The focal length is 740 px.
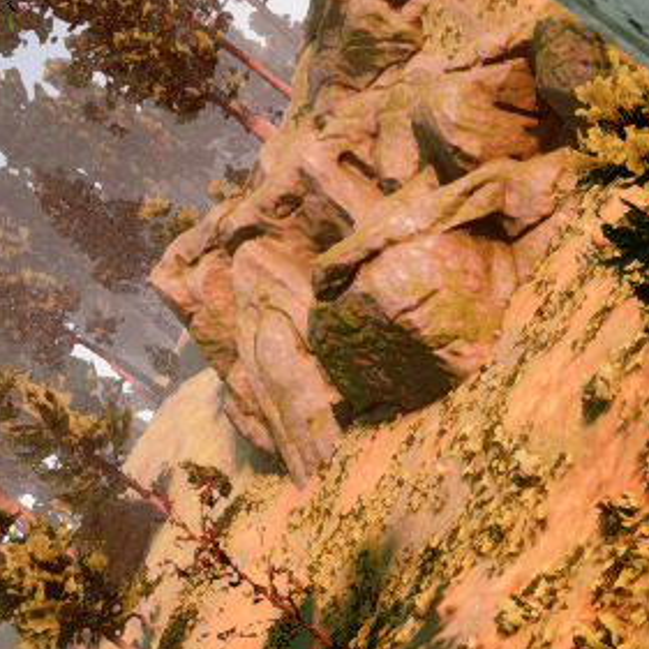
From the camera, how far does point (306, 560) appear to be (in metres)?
23.0

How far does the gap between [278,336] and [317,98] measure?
1142 centimetres

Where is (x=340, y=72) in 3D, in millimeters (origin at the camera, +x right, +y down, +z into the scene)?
(583, -10118, 33981)

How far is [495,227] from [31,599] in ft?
74.8

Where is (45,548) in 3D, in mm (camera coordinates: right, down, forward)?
(-11137, 8911, 27760)

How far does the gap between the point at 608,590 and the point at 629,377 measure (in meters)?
4.03

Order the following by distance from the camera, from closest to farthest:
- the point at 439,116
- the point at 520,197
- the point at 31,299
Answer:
the point at 520,197
the point at 439,116
the point at 31,299

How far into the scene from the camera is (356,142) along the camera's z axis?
3269 centimetres

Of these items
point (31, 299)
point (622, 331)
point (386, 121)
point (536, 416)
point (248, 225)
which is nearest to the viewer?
point (622, 331)

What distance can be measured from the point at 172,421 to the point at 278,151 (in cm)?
3405

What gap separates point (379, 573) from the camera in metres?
16.8

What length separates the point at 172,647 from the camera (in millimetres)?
30754

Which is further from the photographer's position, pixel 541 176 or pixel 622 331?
pixel 541 176

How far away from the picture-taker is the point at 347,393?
2497 centimetres

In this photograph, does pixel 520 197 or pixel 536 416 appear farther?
pixel 520 197

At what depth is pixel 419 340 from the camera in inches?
803

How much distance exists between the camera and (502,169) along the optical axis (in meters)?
21.4

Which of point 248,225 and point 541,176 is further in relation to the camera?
point 248,225

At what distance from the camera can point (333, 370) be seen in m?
24.8

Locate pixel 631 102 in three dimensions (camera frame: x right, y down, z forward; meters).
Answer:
(1.35, -0.93, 3.62)

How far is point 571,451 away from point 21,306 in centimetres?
7061

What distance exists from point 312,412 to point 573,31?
14.9 m

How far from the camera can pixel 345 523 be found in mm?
21218
